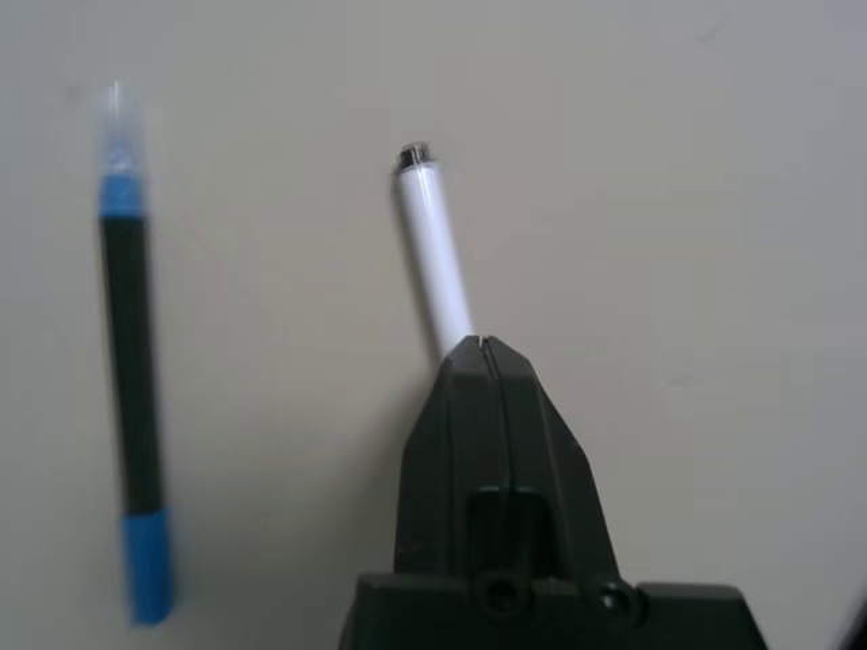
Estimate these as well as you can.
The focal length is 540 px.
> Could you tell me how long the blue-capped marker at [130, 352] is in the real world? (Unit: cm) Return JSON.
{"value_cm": 17.0}
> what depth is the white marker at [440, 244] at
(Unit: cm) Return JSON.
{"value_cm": 14.4}
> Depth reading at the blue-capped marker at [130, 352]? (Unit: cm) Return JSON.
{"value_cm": 16.7}
